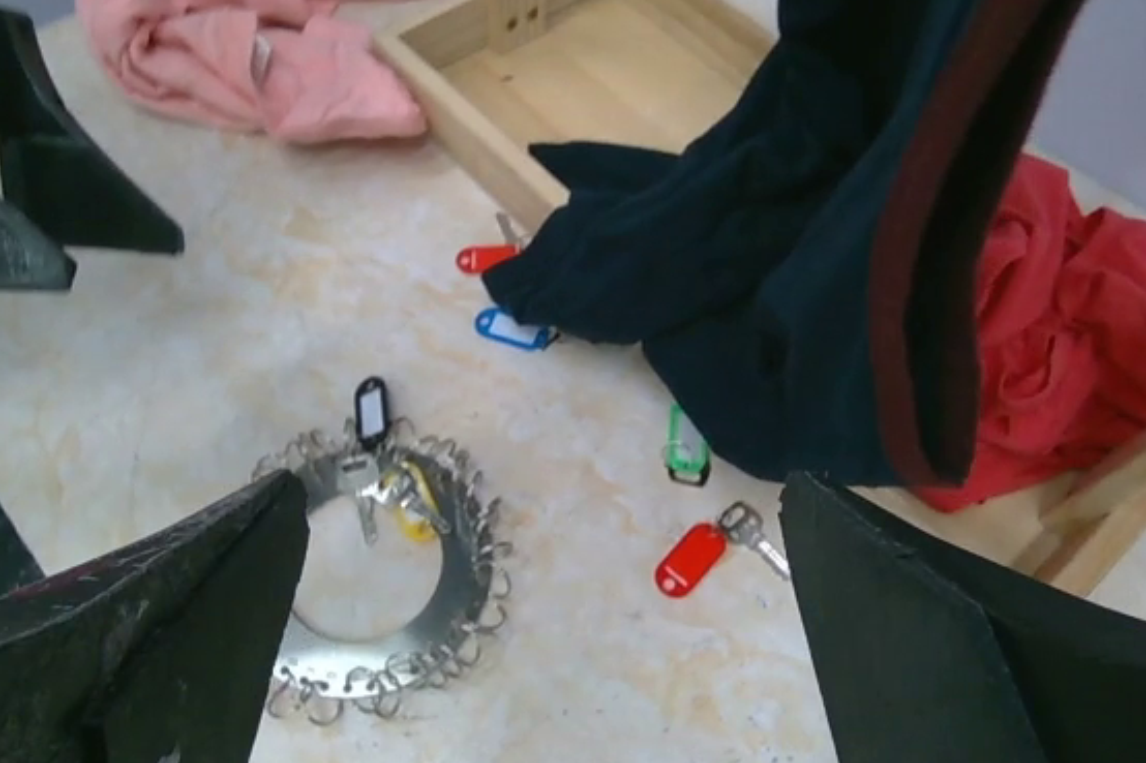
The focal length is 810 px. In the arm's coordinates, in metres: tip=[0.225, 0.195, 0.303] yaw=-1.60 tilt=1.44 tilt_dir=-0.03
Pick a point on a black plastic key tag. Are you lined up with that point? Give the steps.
Black plastic key tag: pixel (371, 398)
Spot straight below the gripper: (531, 737)
Error right in the picture ≈ -0.102 m
Error up in the picture ≈ 0.187 m
Picture right, in the arm's axes = (cos(yaw), sin(yaw)) = (cos(-1.60), sin(-1.60)) = (-0.029, -1.000)
Picture up, in the arm's axes = (-sin(yaw), cos(yaw)) = (1.000, -0.029)
Move = error right · picture right + error up · picture up = -0.102 · (-0.029, -1.000) + 0.187 · (1.000, -0.029) = (0.190, 0.097) m
Goal = tip + move = (0.225, 0.195) + (0.190, 0.097) = (0.415, 0.292) m
Length of the move = √(0.190² + 0.097²) = 0.213 m
Lined up (within 0.02 m)? 0.213 ≥ 0.02, so no
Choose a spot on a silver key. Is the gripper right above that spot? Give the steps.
Silver key: pixel (743, 524)
Spot straight below the gripper: (531, 737)
Error right in the picture ≈ 0.116 m
Error up in the picture ≈ 0.111 m
Picture right, in the arm's axes = (cos(yaw), sin(yaw)) = (cos(-1.60), sin(-1.60)) = (-0.029, -1.000)
Picture up, in the arm's axes = (-sin(yaw), cos(yaw)) = (1.000, -0.029)
Move = error right · picture right + error up · picture up = 0.116 · (-0.029, -1.000) + 0.111 · (1.000, -0.029) = (0.108, -0.119) m
Goal = tip + move = (0.225, 0.195) + (0.108, -0.119) = (0.333, 0.076) m
Length of the move = √(0.108² + (-0.119)²) = 0.161 m
Lined up (within 0.02 m)? 0.161 ≥ 0.02, so no
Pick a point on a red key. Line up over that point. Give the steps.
Red key: pixel (698, 553)
Spot straight below the gripper: (531, 737)
Error right in the picture ≈ 0.088 m
Error up in the picture ≈ 0.094 m
Picture right, in the arm's axes = (cos(yaw), sin(yaw)) = (cos(-1.60), sin(-1.60)) = (-0.029, -1.000)
Picture up, in the arm's axes = (-sin(yaw), cos(yaw)) = (1.000, -0.029)
Move = error right · picture right + error up · picture up = 0.088 · (-0.029, -1.000) + 0.094 · (1.000, -0.029) = (0.091, -0.091) m
Goal = tip + move = (0.225, 0.195) + (0.091, -0.091) = (0.316, 0.104) m
Length of the move = √(0.091² + (-0.091)²) = 0.129 m
Already lined up (within 0.02 m)? 0.129 ≥ 0.02, so no
